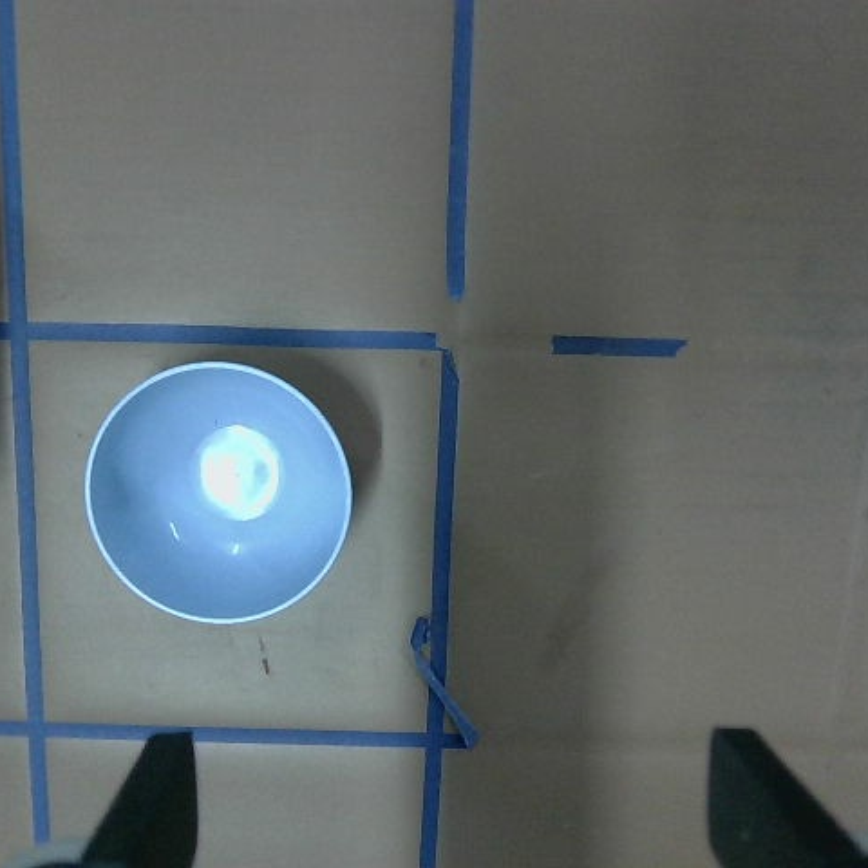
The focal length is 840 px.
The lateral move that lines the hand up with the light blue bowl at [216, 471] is 0.11 meters to the left.
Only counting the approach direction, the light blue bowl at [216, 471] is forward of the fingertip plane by 0.32 meters.
